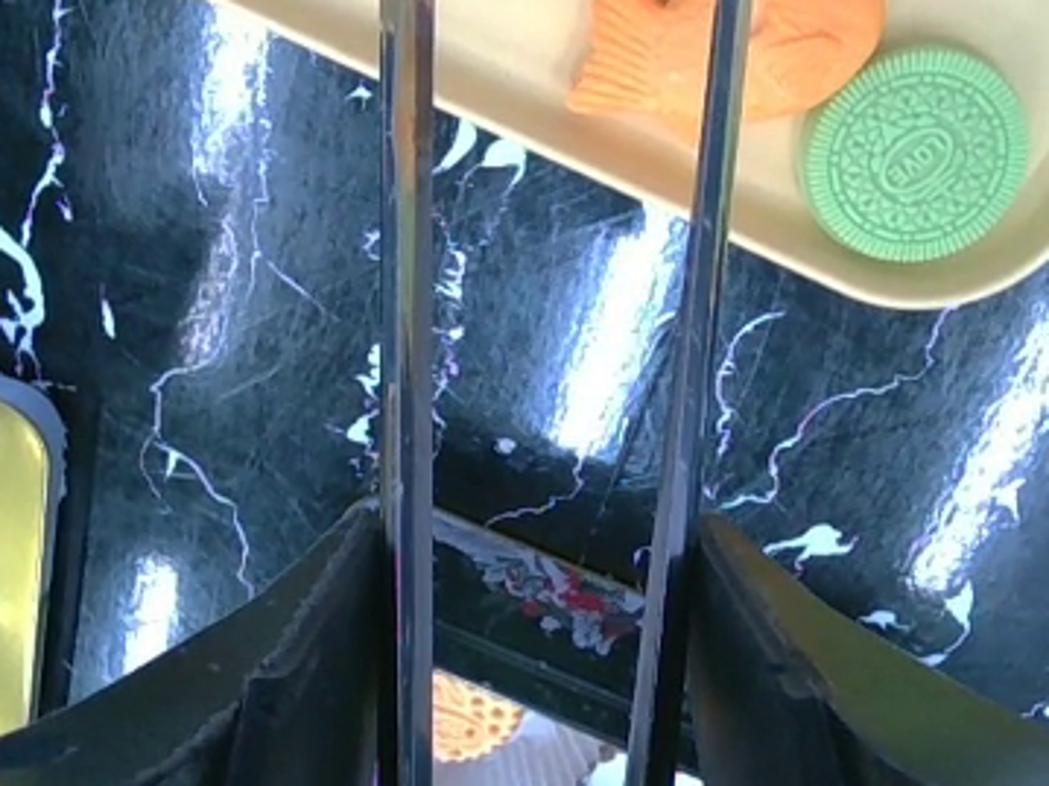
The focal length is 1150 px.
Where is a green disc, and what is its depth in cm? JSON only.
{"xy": [916, 165], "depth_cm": 23.2}
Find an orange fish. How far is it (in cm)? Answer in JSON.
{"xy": [816, 18], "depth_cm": 21.3}
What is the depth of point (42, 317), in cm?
28.2
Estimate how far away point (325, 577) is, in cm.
11.6
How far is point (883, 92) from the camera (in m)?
0.226
